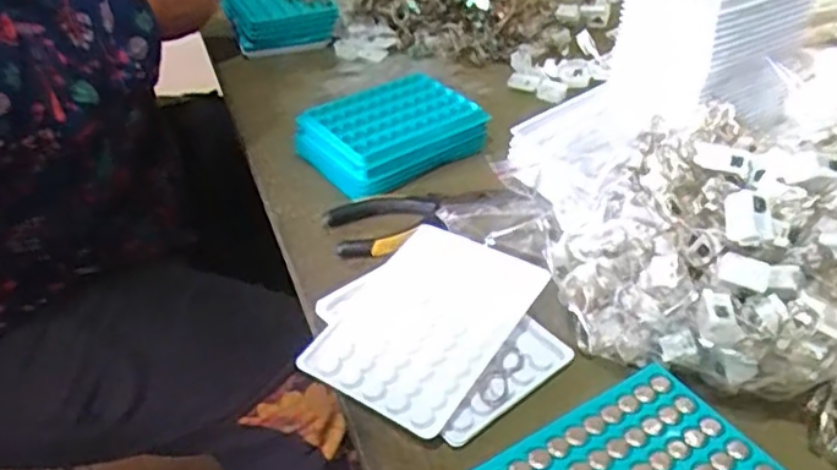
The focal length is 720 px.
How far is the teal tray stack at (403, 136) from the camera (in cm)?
58.3
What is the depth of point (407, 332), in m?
0.414
